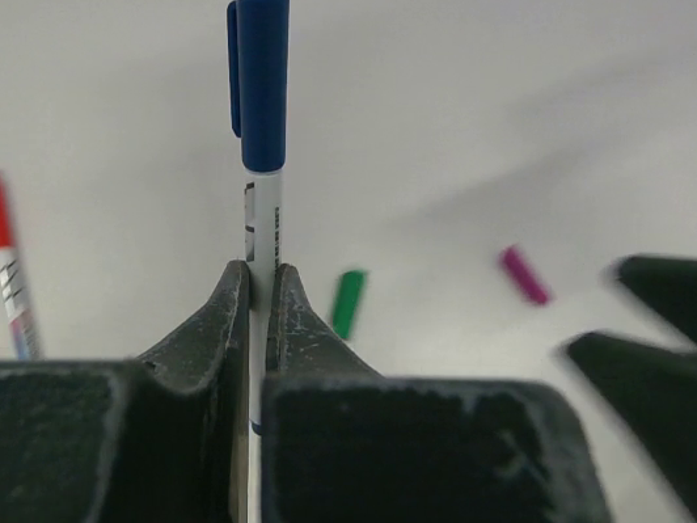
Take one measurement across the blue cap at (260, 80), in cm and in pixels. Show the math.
Physical size ≈ 1.3 cm
Edge pixels: (229, 80), (286, 80)
Apparent size = 286 - 229 = 57 px
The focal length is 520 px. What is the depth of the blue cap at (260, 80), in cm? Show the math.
Distance from the camera = focal length * physical size / apparent size = 520 * 1.3 / 57 = 11.9 cm
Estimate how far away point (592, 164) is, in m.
0.39
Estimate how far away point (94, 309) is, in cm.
26.6
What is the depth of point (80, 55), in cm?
31.0
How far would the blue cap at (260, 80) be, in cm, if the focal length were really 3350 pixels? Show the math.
Distance from the camera = focal length * physical size / apparent size = 3350 * 1.3 / 57 = 76.4 cm
